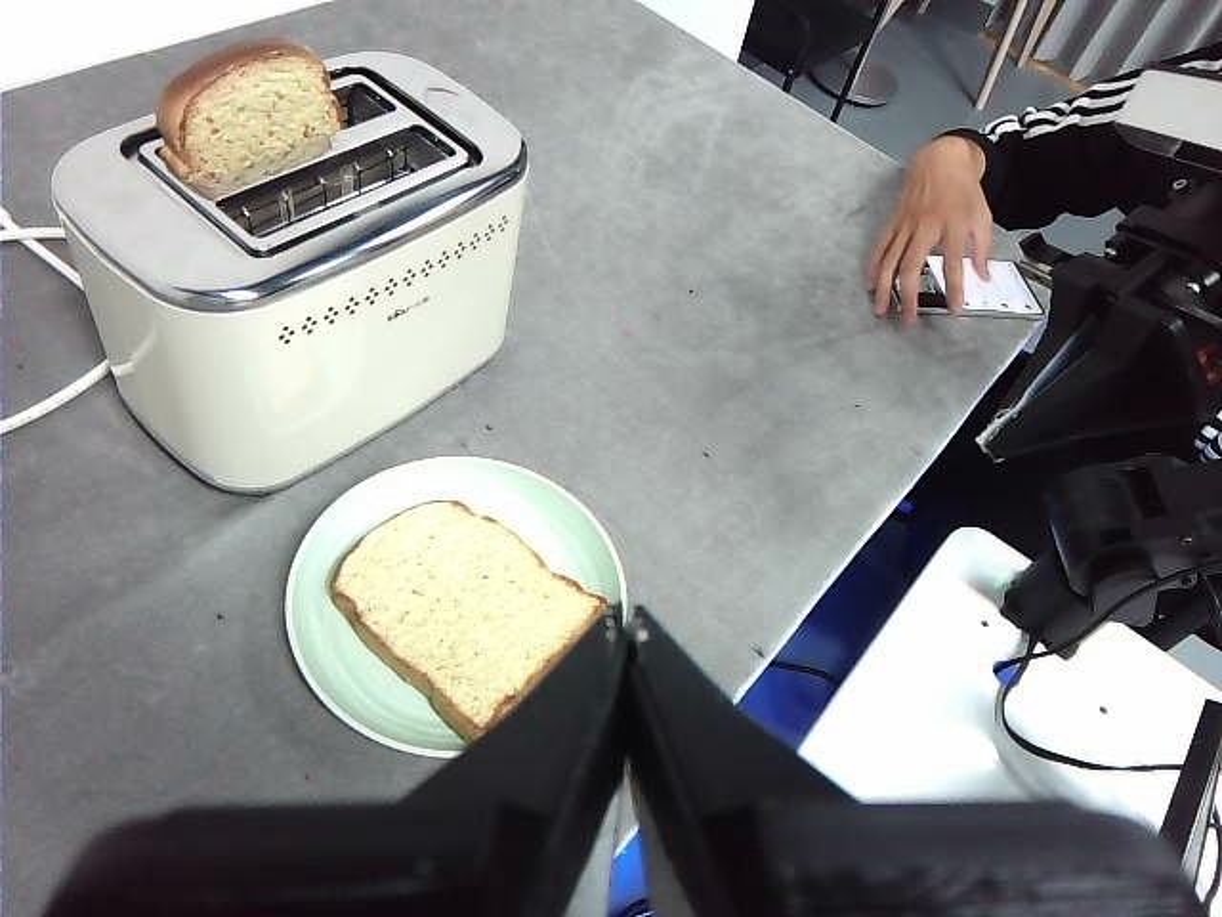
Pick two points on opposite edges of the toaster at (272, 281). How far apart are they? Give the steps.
Real span: about 25.9 cm
Endpoints: (102, 340), (523, 195)
Span in pixels = sqrt((523 - 102)^2 + (340 - 195)^2) = 445 px
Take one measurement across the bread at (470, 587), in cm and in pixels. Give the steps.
Real span: about 11.2 cm
Endpoints: (393, 667), (518, 539)
Span in pixels = sqrt((518 - 393)^2 + (667 - 539)^2) = 179 px
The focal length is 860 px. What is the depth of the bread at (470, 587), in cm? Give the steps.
Distance from the camera = focal length * real span / span in pixels = 860 * 11.2 / 179 = 53.8 cm
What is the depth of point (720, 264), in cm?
79.9
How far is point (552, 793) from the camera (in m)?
0.079
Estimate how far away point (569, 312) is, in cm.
72.0
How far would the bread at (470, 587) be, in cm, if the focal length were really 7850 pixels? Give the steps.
Distance from the camera = focal length * real span / span in pixels = 7850 * 11.2 / 179 = 491.2 cm
